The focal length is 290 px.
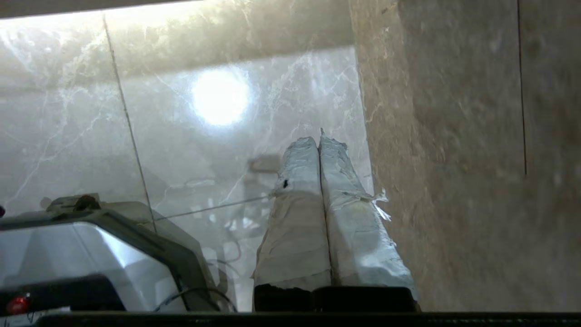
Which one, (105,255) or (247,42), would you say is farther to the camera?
(247,42)

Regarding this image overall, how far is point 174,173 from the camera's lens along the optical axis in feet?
2.30

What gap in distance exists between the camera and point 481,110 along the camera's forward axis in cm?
39.4

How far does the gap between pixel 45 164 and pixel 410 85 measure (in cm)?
79.2

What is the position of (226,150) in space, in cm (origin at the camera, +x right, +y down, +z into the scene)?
(-15.9, -3.3, 71.2)

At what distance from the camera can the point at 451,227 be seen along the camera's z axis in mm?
516

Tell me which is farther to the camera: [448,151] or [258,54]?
[258,54]

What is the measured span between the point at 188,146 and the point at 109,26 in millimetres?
309

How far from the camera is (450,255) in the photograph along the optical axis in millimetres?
533

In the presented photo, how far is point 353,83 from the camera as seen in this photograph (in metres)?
0.75

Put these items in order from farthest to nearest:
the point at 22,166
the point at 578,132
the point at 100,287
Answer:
the point at 22,166 → the point at 100,287 → the point at 578,132

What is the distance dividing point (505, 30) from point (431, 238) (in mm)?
398

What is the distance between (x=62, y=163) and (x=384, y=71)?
745 mm

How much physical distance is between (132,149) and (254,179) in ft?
0.96

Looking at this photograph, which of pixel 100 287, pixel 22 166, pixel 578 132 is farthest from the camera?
pixel 22 166

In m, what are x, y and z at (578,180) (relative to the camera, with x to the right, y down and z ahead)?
(0.291, 0.018, 0.290)

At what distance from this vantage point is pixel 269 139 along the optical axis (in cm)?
72.9

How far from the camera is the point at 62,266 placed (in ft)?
1.45

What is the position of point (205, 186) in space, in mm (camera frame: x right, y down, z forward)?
(-213, 56, 716)

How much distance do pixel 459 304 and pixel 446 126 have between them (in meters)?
0.34

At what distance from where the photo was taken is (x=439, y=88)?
1.548 feet

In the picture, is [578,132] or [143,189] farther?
[143,189]

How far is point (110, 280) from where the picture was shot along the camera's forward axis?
1.525ft
